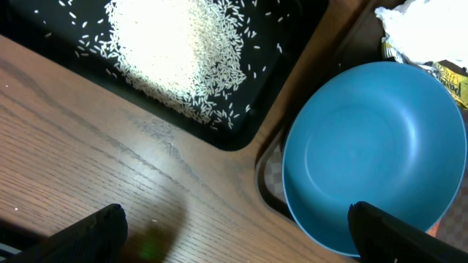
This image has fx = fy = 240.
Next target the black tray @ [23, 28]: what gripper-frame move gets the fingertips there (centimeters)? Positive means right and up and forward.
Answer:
[-19.7, 6.3, 16.8]
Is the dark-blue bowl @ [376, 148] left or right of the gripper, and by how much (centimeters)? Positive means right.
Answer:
16.9
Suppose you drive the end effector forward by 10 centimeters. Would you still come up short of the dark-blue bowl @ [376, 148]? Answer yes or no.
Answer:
Yes
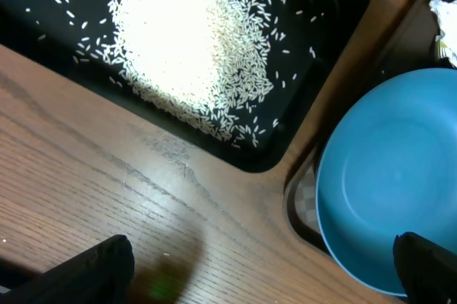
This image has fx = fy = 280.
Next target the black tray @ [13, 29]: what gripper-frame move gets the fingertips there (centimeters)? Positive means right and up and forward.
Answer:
[-19.9, 6.3, 17.1]
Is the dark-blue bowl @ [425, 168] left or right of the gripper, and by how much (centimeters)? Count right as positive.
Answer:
17.0
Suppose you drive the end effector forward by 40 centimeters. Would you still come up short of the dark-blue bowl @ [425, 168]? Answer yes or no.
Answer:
No
